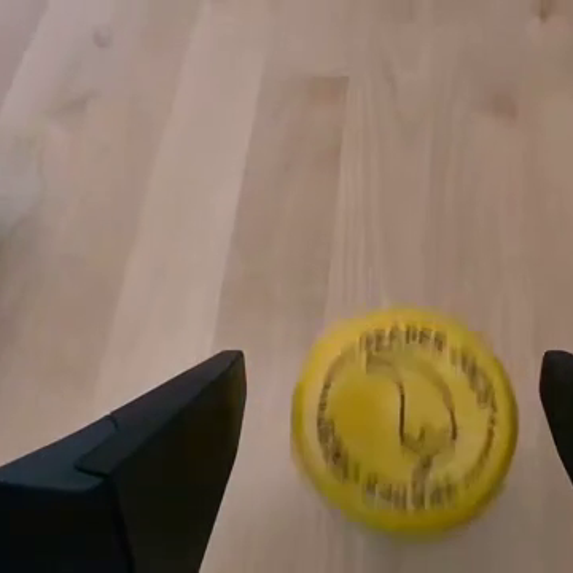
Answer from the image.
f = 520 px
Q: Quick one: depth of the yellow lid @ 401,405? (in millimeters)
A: 107
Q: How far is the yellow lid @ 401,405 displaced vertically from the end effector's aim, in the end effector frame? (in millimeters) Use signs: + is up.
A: -3
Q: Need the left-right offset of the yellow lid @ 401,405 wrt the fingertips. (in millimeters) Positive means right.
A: +2
